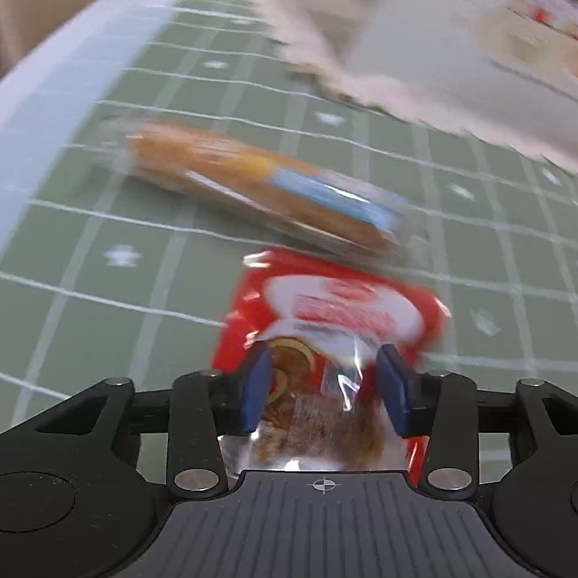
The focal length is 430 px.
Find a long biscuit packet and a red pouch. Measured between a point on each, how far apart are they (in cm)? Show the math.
Long biscuit packet: pixel (351, 218), depth ≈ 20.9 cm
Red pouch: pixel (319, 337), depth ≈ 15.2 cm
Gap in the image plane ≈ 4.9 cm
Depth gap = 20.9 − 15.2 = 5.7 cm
Distance = √(gap in the image plane² + depth gap²) = √(4.9² + 5.7²) = 7.5 cm
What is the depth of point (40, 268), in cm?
18.5
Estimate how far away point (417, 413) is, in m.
0.10
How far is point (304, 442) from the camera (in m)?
0.14
